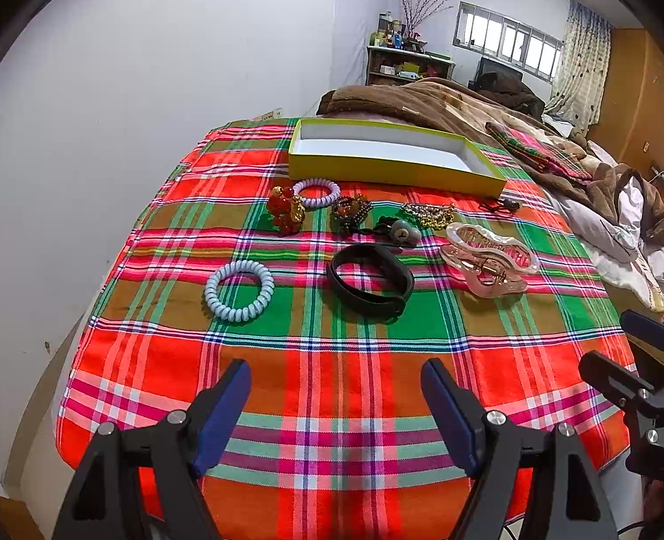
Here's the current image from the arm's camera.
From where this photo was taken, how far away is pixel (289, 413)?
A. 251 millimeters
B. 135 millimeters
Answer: B.
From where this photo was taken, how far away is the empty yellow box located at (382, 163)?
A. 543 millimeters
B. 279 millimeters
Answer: B.
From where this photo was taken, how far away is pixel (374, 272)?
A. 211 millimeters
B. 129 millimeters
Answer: A.
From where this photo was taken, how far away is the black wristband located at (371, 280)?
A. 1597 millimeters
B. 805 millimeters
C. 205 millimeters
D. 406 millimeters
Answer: C.
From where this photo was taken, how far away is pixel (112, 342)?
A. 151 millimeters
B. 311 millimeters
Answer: A.
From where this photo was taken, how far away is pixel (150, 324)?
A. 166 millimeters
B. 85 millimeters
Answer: A.
